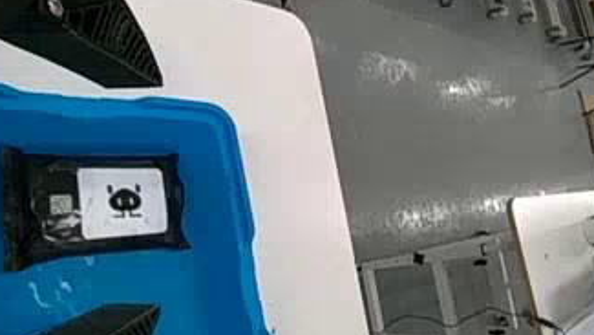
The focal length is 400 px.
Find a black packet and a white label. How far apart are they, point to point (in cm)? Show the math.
Black packet: at (92, 205), depth: about 31.3 cm
White label: at (121, 193), depth: about 32.8 cm
Offset across the image: about 1.9 cm
Depth offset = 32.8 - 31.3 = 1.5 cm
Distance = sqrt(offset across the image^2 + depth offset^2) = sqrt(1.9^2 + 1.5^2) = 2.4 cm
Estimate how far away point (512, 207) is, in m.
0.959
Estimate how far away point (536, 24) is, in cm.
346.5
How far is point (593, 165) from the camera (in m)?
3.628
